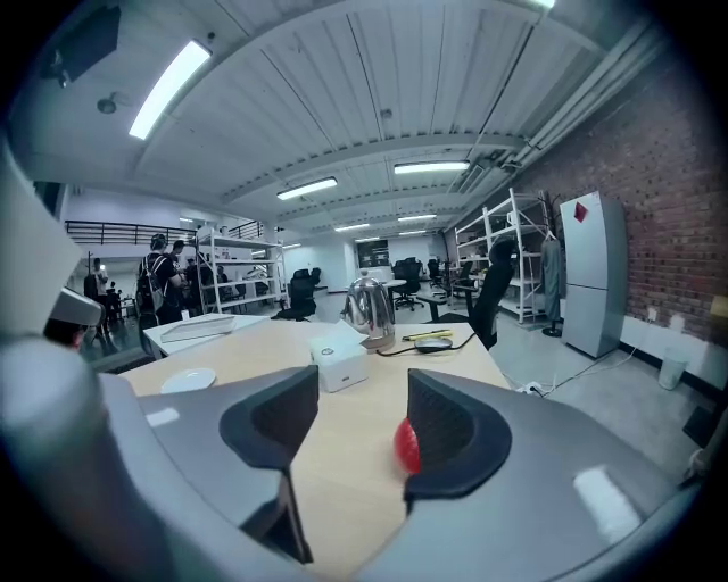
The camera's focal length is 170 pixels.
> distance camera the spot at pixel (350, 200)
1. 6.3 m 2. 14.3 m 3. 4.2 m 4. 9.5 m
3
> How far back is the spot at pixel (242, 199) relative to the spot at pixel (265, 164), as seen by the camera?
1. 0.9 m 2. 1.4 m 3. 0.6 m
1
> Compute the depth of the spot at pixel (381, 172) in camera coordinates.
1. 1.8 m 2. 3.0 m
2
> Tell me the distance from the camera to the spot at pixel (274, 175).
1. 2.3 m 2. 1.2 m 3. 0.3 m 4. 0.6 m
1
> Find the distance between the spot at pixel (489, 376) and the camera. No need to be exact.
0.3 m
> Work out how far the spot at pixel (381, 172) is from the spot at pixel (453, 206).
1. 13.2 m 2. 2.9 m 3. 28.3 m 4. 6.2 m
2
> What's the range from the camera to the spot at pixel (453, 206)?
1. 4.6 m 2. 6.6 m
1
